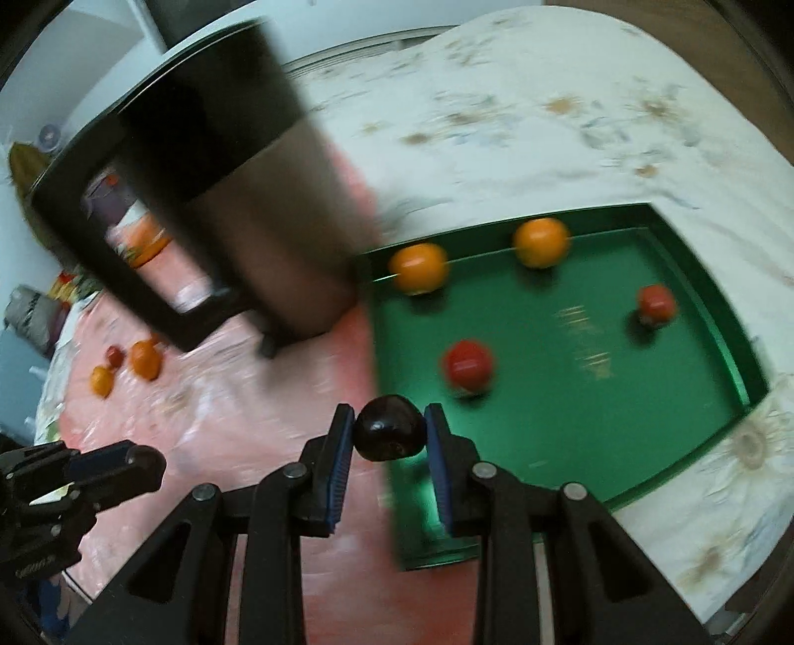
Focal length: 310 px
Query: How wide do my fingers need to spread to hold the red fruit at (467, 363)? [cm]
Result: 3.1cm.
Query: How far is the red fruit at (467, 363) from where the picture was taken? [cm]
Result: 16.8cm.
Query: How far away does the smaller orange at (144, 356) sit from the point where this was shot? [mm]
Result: 251mm.
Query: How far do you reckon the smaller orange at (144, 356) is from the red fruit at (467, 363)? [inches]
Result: 12.5in.
